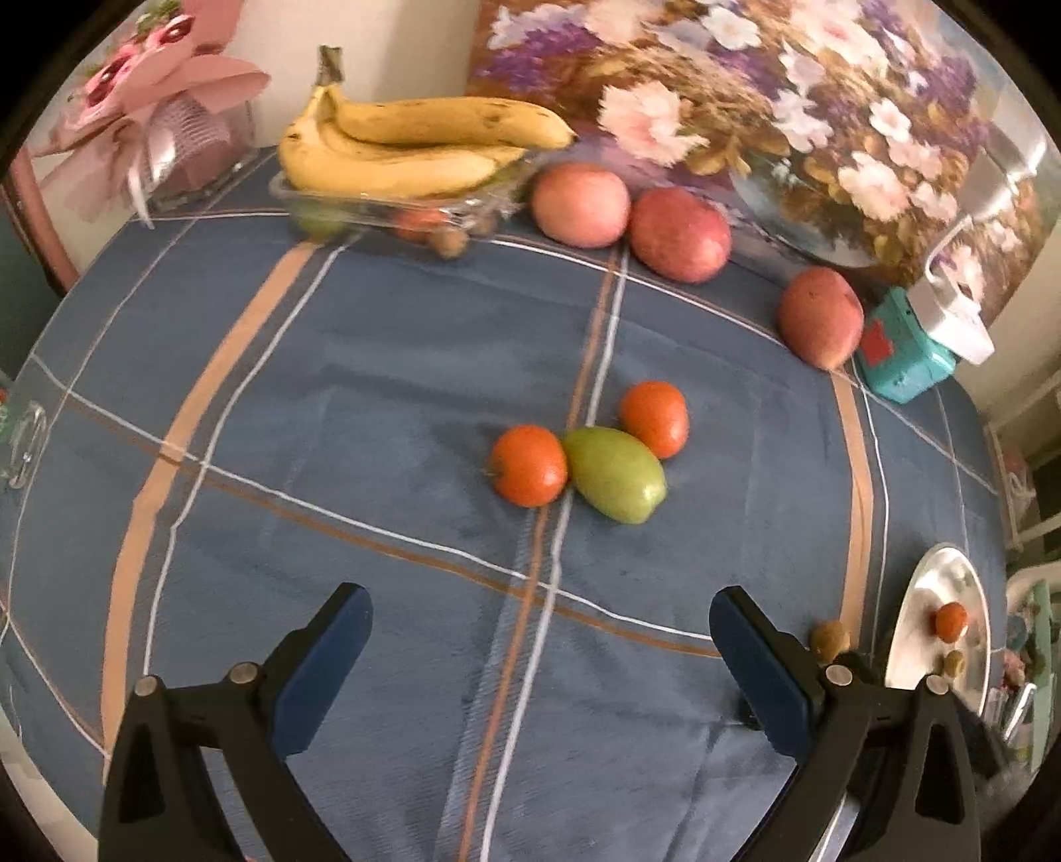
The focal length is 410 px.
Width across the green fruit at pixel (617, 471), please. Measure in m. Roughly 0.036 metres.
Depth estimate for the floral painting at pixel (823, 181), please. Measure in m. Roughly 0.211 metres.
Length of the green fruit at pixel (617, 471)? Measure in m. Roughly 0.052 metres.
